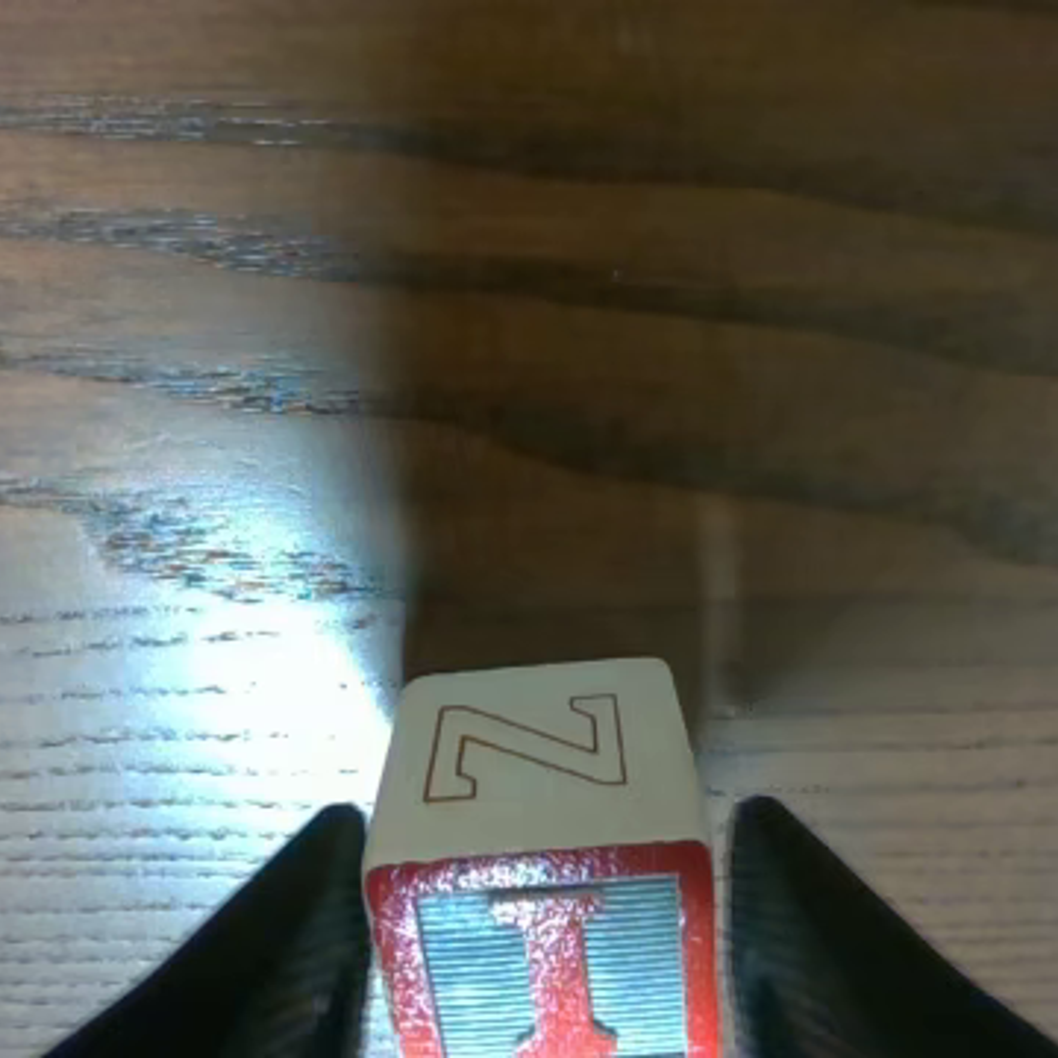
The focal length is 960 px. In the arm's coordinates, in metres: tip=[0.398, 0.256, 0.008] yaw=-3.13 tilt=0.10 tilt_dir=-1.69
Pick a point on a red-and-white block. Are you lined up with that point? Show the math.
Red-and-white block: pixel (536, 856)
Spot straight below the gripper: (535, 874)
Gap right in the picture ≈ 0.000 m
Gap up in the picture ≈ 0.011 m
Picture right, in the arm's axes = (cos(yaw), sin(yaw)) = (cos(-3.13), sin(-3.13)) = (-1.000, -0.012)
Picture up, in the arm's axes = (-sin(yaw), cos(yaw)) = (0.012, -1.000)
Move = gap right × picture right + gap up × picture up = 0.000 × (-1.000, -0.012) + 0.011 × (0.012, -1.000) = (0.000, -0.011) m
New position = tip + move = (0.398, 0.256) + (0.000, -0.011) = (0.398, 0.245) m
Length of the move = √(0.000² + (-0.011)²) = 0.011 m
Lined up (within 0.02 m)? 0.011 < 0.02, so yes
